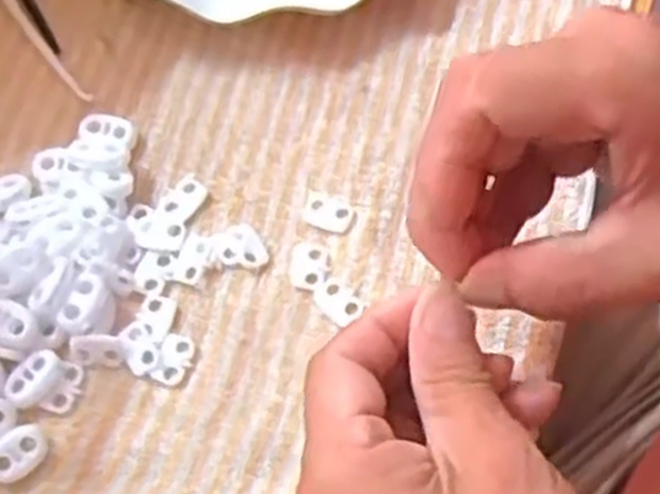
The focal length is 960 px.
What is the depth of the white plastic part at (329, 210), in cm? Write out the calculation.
Opposite edges: (303, 207), (355, 221)
Actual size ≈ 2.1 cm
Apparent size = √((355 − 303)² + (221 − 207)²) = 54 px
Distance from the camera = focal length × actual size / apparent size = 960 × 2.1 / 54 = 37.3 cm
